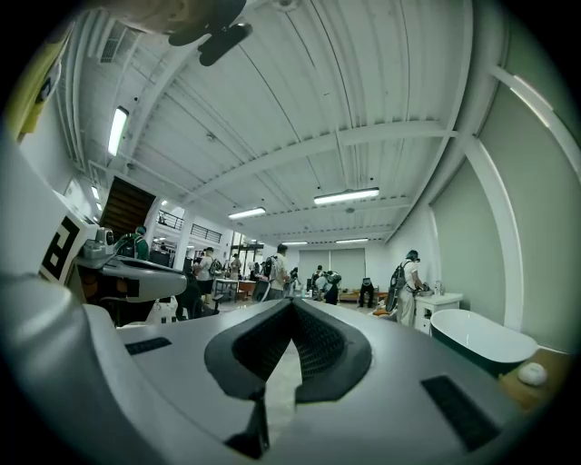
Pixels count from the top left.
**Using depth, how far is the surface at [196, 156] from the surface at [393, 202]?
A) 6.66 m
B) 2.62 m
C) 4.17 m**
C) 4.17 m

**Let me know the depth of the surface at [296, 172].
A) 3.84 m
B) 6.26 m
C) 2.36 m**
C) 2.36 m

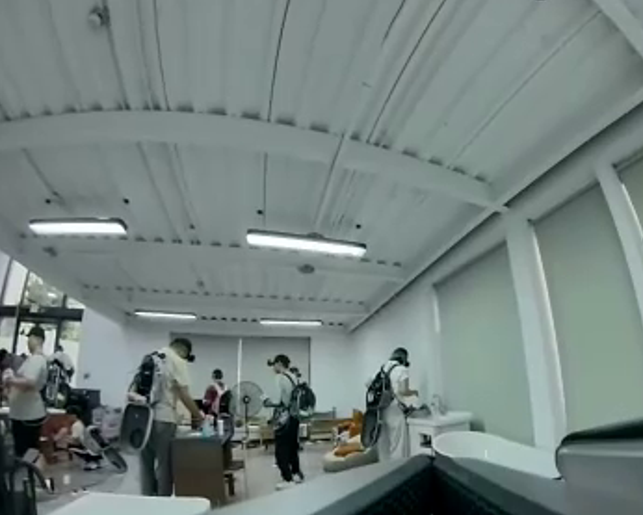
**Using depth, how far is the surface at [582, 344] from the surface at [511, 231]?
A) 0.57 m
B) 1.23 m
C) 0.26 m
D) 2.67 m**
B) 1.23 m

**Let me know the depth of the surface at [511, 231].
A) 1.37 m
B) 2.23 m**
B) 2.23 m

